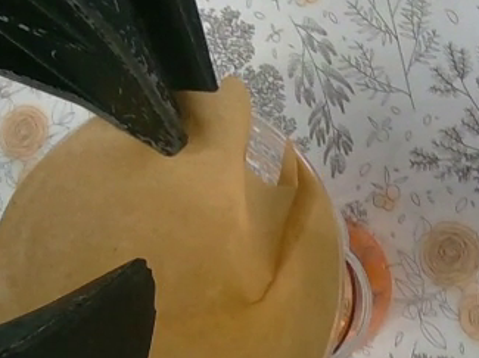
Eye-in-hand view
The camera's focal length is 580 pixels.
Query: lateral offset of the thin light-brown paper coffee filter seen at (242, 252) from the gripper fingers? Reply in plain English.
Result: Around 22 mm left.
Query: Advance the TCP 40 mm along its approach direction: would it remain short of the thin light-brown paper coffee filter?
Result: no
